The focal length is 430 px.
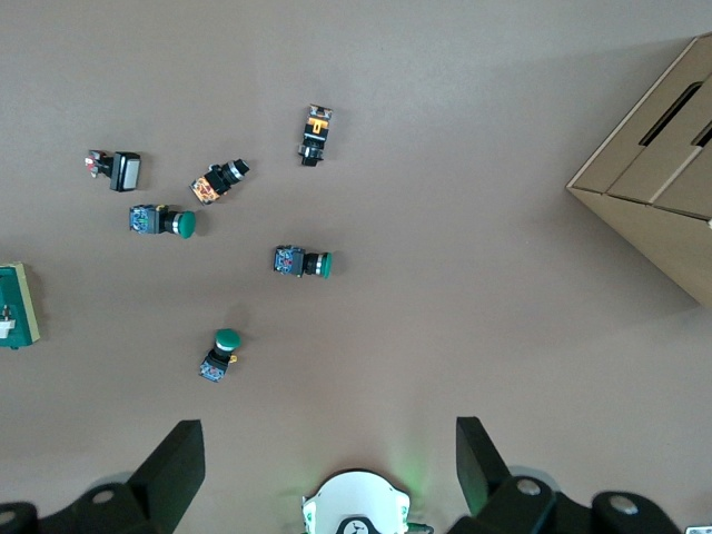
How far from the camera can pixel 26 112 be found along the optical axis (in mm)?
554

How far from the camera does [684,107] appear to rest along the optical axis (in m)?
0.491

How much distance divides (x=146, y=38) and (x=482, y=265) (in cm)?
54.2

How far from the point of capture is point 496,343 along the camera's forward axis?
683 mm

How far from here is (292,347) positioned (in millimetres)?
671

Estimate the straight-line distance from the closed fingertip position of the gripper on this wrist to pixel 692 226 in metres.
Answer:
0.410

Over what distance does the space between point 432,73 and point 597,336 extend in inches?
18.91

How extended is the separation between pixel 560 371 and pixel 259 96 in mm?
621

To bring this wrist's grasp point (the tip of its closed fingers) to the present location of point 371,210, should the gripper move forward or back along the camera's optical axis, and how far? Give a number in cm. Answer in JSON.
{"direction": "forward", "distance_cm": 44.7}

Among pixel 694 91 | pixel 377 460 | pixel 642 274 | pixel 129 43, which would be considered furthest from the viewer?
pixel 377 460

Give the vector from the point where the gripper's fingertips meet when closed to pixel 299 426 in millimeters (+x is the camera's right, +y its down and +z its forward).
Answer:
(-87, 204, 553)

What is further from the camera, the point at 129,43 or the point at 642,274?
the point at 642,274

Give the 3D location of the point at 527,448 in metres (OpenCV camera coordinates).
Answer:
(0.296, 0.315, 0.748)

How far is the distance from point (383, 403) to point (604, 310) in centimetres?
38.1

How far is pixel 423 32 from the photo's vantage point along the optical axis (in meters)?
0.543

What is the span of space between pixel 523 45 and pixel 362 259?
35.5 cm

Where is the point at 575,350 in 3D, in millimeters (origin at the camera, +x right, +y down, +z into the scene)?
(351, 133, 693)

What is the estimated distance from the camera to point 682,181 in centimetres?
42.4

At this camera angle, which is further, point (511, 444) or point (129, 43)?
point (511, 444)

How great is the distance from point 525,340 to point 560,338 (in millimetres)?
56

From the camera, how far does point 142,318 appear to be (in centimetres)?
64.7

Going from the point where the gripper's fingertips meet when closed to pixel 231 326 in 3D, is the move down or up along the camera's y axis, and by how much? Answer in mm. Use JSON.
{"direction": "down", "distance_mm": 28}

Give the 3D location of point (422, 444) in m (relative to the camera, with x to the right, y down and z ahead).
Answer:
(0.109, 0.302, 0.736)

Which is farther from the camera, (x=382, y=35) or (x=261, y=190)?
(x=261, y=190)

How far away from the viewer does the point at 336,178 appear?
0.595 meters

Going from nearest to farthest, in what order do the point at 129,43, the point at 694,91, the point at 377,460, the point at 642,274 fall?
the point at 694,91 < the point at 129,43 < the point at 642,274 < the point at 377,460

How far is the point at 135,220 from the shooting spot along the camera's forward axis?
575 millimetres
